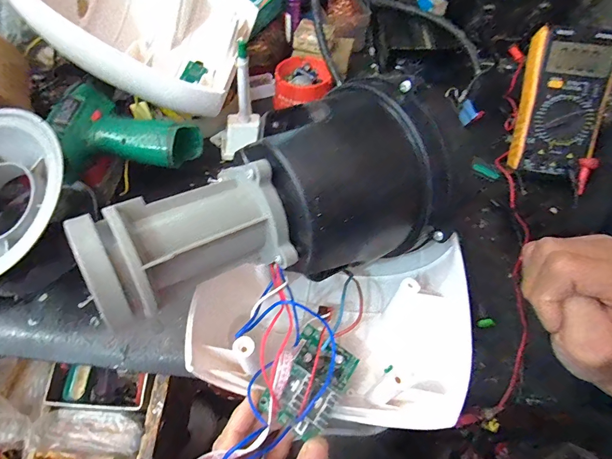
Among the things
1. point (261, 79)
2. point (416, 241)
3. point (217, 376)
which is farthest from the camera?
point (261, 79)

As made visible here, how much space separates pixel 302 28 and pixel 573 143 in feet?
1.237

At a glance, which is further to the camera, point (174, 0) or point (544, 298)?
point (174, 0)

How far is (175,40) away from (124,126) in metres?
0.165

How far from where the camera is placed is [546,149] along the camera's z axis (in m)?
0.428

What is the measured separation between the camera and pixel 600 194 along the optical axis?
16.05 inches

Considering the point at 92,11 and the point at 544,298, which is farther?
the point at 92,11

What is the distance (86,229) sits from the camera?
0.172 metres

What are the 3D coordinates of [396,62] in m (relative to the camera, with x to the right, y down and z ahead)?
(0.140, -0.262, 0.566)

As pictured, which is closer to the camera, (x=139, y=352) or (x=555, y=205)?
(x=139, y=352)

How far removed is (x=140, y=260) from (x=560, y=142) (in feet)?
1.526

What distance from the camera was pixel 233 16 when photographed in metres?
0.437

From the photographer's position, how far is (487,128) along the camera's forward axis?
500mm

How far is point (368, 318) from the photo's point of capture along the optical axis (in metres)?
0.320

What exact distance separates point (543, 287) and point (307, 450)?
7.44 inches

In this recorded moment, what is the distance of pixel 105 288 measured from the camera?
0.166m

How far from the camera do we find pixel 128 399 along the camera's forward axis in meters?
0.412

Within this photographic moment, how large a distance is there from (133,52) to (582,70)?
1.585 feet

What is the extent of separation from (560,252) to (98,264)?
0.258 metres

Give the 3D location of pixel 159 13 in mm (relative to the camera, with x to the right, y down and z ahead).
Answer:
(-182, -268, 430)

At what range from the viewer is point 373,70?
557mm

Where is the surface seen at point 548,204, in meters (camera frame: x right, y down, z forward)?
(0.279, -0.029, 0.426)

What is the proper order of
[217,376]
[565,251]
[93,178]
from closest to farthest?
[565,251]
[217,376]
[93,178]
